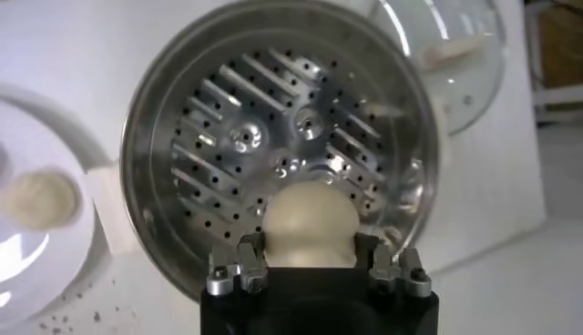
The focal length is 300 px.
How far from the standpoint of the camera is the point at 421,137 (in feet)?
1.020

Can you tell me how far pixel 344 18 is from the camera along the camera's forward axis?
0.265 m

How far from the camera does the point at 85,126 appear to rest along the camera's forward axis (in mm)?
417

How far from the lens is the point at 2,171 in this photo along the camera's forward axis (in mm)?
397

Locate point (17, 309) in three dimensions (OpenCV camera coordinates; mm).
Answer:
(-391, 198, 419)

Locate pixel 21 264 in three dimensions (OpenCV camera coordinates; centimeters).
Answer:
(-38.3, 13.4, 41.5)

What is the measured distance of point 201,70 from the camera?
303 millimetres

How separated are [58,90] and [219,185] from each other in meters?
0.284

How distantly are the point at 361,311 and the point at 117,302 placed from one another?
46.2 cm

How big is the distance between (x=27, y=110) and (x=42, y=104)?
20 millimetres

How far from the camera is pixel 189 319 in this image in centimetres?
47.8

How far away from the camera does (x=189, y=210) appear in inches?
12.68

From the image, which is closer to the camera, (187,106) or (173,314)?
(187,106)

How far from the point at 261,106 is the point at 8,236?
1.322ft

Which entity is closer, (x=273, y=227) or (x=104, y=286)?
(x=273, y=227)

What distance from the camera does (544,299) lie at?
464 mm

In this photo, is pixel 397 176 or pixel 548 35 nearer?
pixel 397 176

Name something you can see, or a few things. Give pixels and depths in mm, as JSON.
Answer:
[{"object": "bun", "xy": [311, 226], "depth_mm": 221}]
